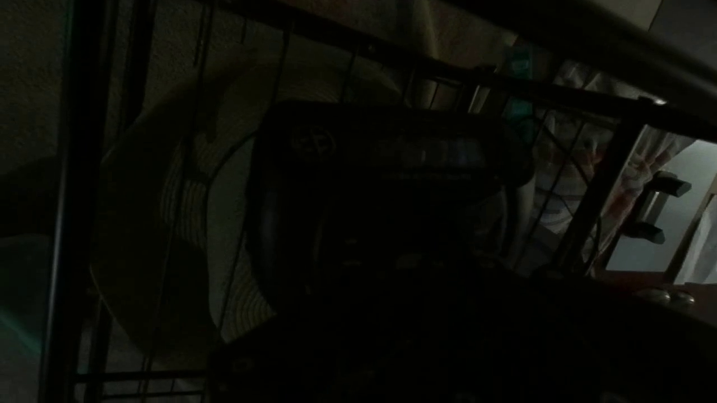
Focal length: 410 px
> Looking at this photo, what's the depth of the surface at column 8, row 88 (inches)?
15.2 inches
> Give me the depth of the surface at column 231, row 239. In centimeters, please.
30.4 centimeters
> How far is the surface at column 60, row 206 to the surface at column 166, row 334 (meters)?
0.219 meters
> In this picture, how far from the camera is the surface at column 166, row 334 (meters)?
0.346 meters
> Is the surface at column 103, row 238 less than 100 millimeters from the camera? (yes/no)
no
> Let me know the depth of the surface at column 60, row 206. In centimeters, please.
16.1 centimeters
